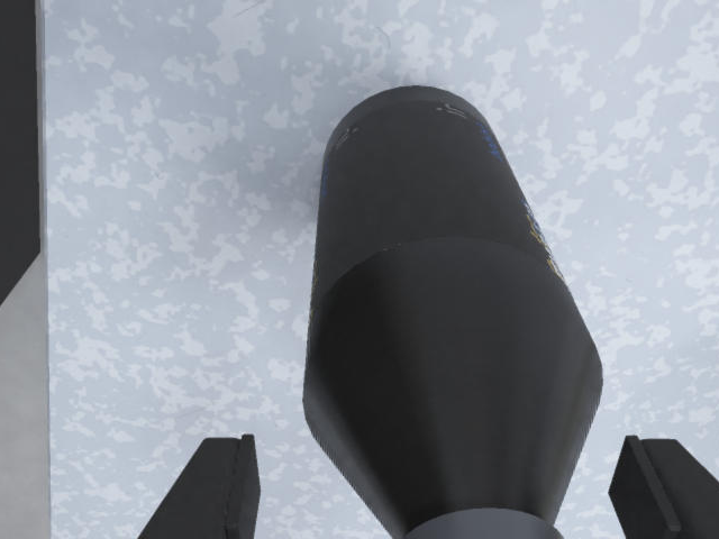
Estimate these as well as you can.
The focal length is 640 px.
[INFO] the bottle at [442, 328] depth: 120 mm
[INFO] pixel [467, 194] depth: 154 mm
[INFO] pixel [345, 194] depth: 174 mm
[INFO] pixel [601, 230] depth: 252 mm
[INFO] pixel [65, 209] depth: 244 mm
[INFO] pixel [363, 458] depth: 121 mm
